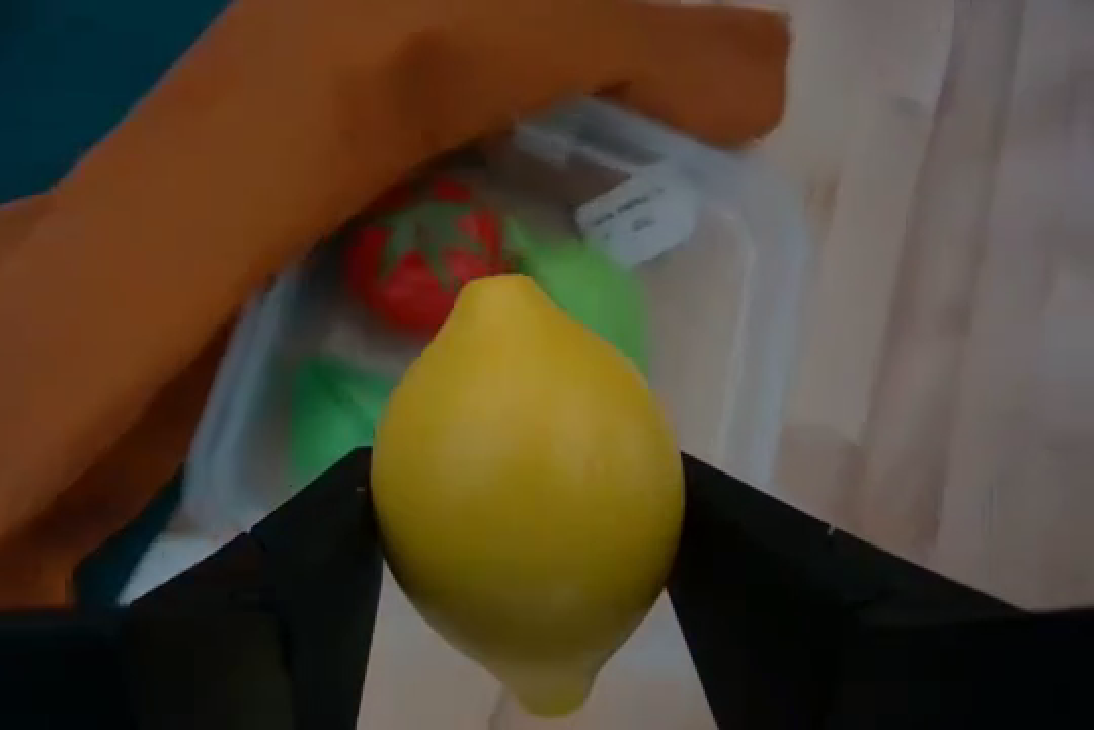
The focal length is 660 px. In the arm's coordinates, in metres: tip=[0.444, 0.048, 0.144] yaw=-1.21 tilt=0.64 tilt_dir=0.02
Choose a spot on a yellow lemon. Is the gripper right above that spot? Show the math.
Yellow lemon: at (527, 487)
Going straight down, the gripper lands at: (518, 485)
Gap right in the picture ≈ -0.010 m
Gap up in the picture ≈ -0.003 m
Picture right, in the arm's axes = (cos(yaw), sin(yaw)) = (cos(-1.21), sin(-1.21)) = (0.353, -0.936)
Picture up, in the arm's axes = (-sin(yaw), cos(yaw)) = (0.936, 0.353)
Move = gap right × picture right + gap up × picture up = -0.010 × (0.353, -0.936) + (-0.003) × (0.936, 0.353) = (-0.006, 0.008) m
New position = tip + move = (0.444, 0.048) + (-0.006, 0.008) = (0.438, 0.056) m
Distance to move = √((-0.006)² + 0.008²) = 0.010 m
Lined up (within 0.02 m)? 0.010 < 0.02, so yes
